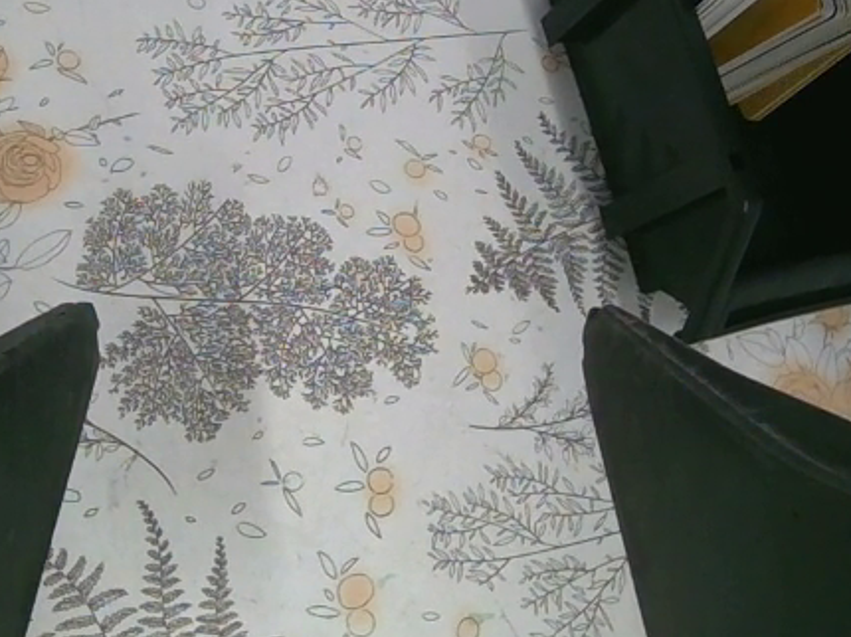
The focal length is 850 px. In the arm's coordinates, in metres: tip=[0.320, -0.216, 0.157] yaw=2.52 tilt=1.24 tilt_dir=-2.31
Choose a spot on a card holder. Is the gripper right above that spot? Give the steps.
Card holder: pixel (731, 236)
Going straight down, the gripper lands at: (201, 415)
Error right in the image: about 0.171 m
Error up in the image: about 0.061 m
Image right, in the arm's axes = (cos(yaw), sin(yaw)) = (cos(2.52), sin(2.52)) = (-0.813, 0.582)
Image up, in the arm's axes = (-sin(yaw), cos(yaw)) = (-0.582, -0.813)
Move = error right * image right + error up * image up = 0.171 * (-0.813, 0.582) + 0.061 * (-0.582, -0.813) = (-0.175, 0.050) m
New position = tip + move = (0.320, -0.216) + (-0.175, 0.050) = (0.145, -0.166) m
Distance to move = sqrt((-0.175)^2 + 0.050^2) = 0.182 m
Lined up (within 0.02 m)? 0.182 >= 0.02, so no
